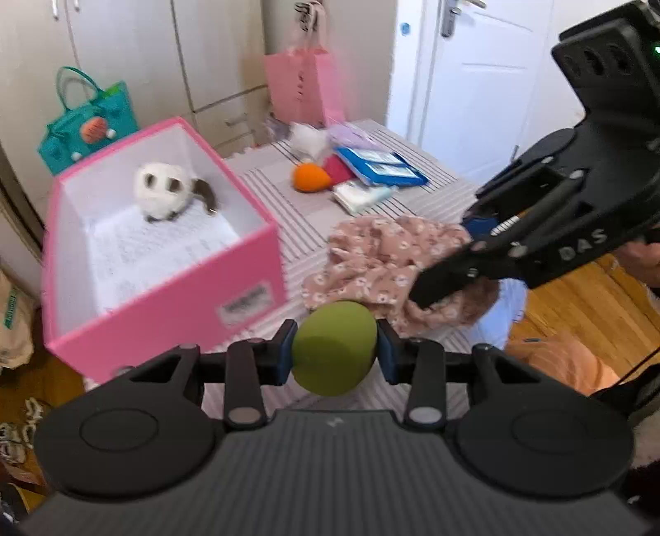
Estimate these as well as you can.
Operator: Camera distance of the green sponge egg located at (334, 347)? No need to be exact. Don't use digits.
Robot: Thirteen centimetres.
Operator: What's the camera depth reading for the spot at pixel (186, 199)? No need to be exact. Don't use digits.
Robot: Thirty-seven centimetres.
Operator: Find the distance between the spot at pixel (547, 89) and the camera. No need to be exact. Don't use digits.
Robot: One hundred four centimetres.
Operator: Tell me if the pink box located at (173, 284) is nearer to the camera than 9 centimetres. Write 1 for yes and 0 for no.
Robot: 0
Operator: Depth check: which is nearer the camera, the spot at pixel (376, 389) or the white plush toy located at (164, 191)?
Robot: The spot at pixel (376, 389).
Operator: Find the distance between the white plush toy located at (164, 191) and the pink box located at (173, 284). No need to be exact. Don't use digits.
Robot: Twenty-one centimetres.
